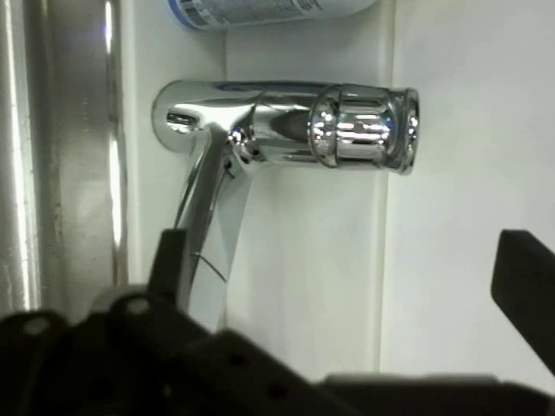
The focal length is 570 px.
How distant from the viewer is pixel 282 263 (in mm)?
483

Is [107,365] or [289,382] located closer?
[289,382]

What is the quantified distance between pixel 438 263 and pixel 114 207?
253 mm

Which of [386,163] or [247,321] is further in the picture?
[247,321]

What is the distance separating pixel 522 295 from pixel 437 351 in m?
0.298

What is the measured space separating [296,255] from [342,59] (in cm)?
16.1

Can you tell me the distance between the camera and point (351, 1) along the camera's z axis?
0.353 metres

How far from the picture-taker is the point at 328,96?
14.12 inches

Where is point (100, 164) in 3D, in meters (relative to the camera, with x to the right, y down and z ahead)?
(-0.144, -0.035, 0.454)

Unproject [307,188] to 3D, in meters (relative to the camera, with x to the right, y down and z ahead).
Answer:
(0.023, -0.016, 0.453)

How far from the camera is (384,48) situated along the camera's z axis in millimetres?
406

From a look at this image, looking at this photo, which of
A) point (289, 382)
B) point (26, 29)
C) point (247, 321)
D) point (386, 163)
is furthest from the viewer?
point (247, 321)

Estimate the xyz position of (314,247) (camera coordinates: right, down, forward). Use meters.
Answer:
(0.029, 0.032, 0.462)

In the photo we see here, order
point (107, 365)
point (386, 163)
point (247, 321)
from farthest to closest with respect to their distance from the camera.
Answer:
point (247, 321)
point (386, 163)
point (107, 365)

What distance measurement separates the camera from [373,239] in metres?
0.435

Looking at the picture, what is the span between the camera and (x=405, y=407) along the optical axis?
0.093m

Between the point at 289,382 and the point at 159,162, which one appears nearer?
the point at 289,382

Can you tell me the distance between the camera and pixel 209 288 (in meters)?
0.340

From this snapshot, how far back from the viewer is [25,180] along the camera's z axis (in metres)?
0.469

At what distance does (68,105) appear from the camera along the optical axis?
45.3 cm

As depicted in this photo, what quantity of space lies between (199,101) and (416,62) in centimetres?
15.5

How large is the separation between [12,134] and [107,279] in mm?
145

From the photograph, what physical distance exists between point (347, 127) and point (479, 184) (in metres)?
0.107
